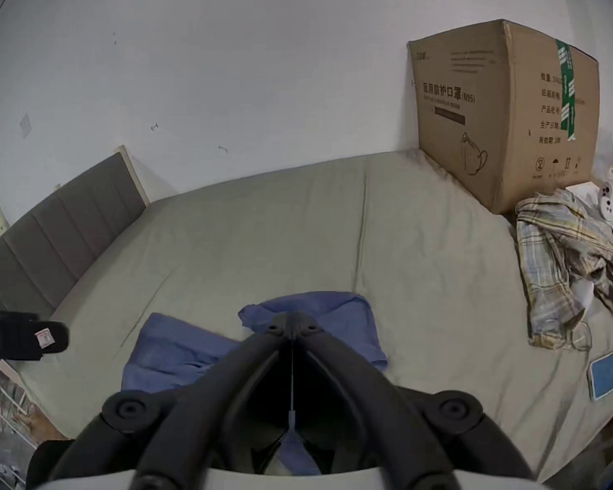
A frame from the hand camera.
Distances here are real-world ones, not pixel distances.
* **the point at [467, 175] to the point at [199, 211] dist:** 986 millimetres.
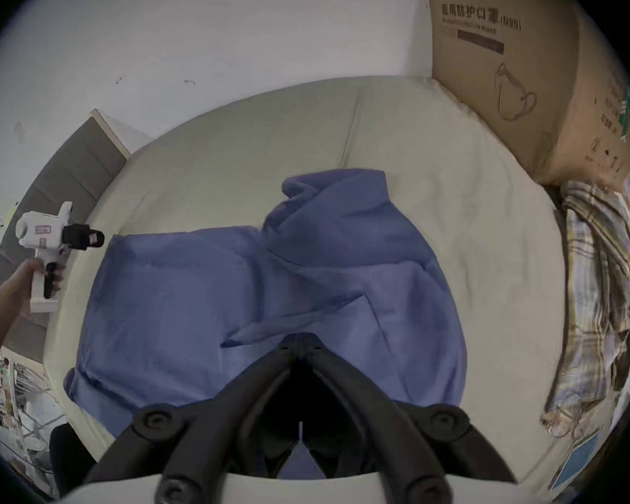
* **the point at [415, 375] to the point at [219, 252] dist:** 261 millimetres.
